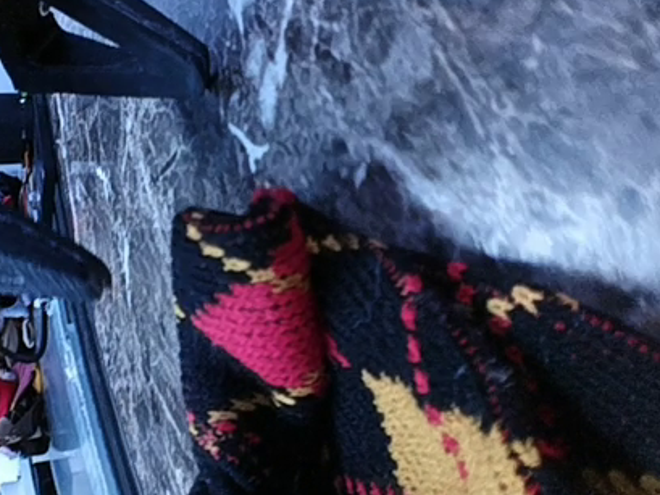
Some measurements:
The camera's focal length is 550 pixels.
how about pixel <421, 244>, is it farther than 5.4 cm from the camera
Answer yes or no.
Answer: Yes
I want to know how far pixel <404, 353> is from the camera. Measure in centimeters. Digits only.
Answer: 6.5
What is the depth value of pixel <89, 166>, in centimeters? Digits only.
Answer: 25.1
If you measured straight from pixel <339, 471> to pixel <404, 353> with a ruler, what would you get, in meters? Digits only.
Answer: 0.026
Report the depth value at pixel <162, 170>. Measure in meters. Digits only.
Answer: 0.158
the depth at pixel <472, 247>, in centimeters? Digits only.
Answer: 6.6
